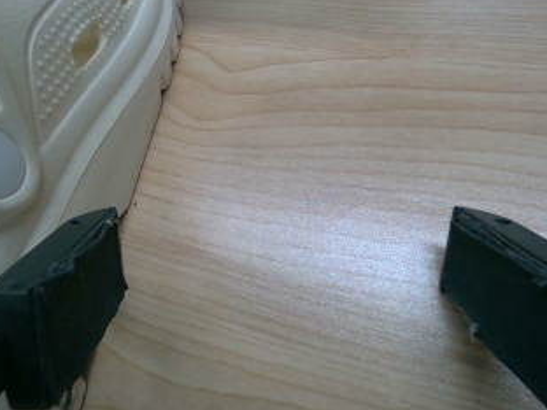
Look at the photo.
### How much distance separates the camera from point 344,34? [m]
0.150m

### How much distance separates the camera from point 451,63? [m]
0.135m

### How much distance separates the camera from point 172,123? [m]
0.148m

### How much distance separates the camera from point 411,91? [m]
0.133m

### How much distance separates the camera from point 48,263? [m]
0.065m

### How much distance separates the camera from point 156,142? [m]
0.146m

